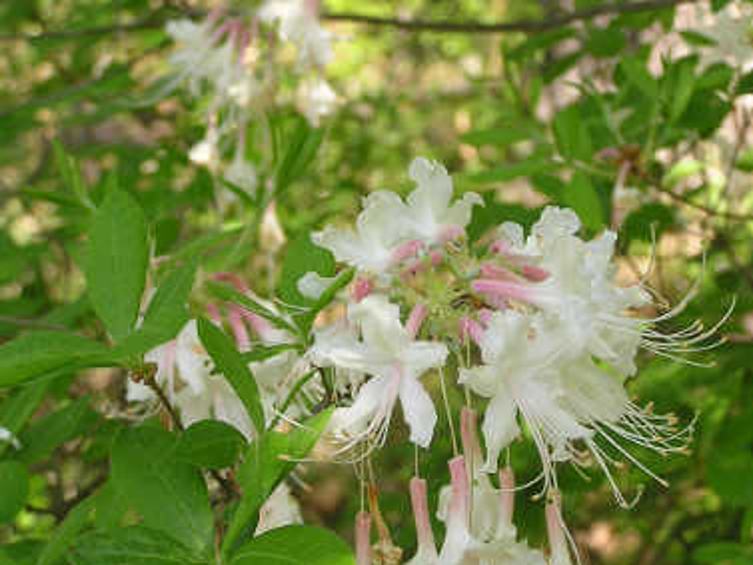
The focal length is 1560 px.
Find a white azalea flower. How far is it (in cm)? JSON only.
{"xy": [522, 388], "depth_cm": 39.1}
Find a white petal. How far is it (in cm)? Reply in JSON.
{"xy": [498, 428], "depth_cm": 38.7}
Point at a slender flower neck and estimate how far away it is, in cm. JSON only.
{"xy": [422, 516], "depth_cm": 40.7}
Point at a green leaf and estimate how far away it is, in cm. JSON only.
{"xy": [116, 262], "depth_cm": 40.8}
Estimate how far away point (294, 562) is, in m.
0.369
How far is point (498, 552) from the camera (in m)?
0.395
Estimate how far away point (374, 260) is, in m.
0.407
